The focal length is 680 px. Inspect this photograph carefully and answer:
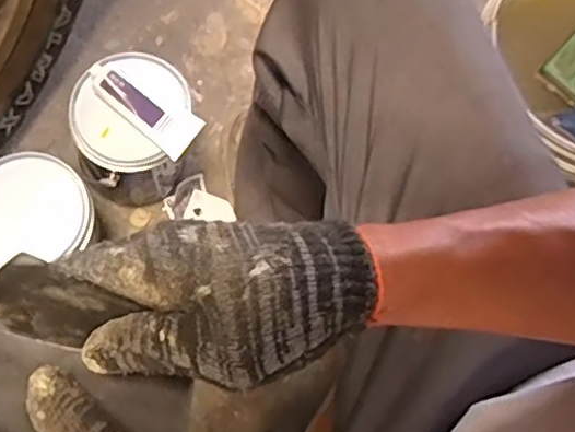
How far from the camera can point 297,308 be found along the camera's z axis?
0.929 ft

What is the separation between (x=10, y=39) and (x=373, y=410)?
1.985 feet

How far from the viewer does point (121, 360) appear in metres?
0.287

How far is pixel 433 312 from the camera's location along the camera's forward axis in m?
0.338

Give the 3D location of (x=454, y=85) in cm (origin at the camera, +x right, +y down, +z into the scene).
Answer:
(10.1, -8.4, 48.2)

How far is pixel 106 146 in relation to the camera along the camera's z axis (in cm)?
77.2

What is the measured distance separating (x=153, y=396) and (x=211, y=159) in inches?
25.97

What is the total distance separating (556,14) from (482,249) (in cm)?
67.5

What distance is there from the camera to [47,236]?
0.730 m

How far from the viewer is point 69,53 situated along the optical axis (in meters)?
0.958

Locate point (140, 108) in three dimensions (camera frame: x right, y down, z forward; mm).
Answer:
(-171, -123, 767)

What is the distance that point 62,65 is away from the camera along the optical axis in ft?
3.114

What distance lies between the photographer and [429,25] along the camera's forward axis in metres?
0.476

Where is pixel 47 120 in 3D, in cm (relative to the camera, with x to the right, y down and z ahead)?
(-34.0, -13.6, 91.9)

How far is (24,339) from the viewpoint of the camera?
0.980 feet

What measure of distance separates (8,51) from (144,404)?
620 millimetres
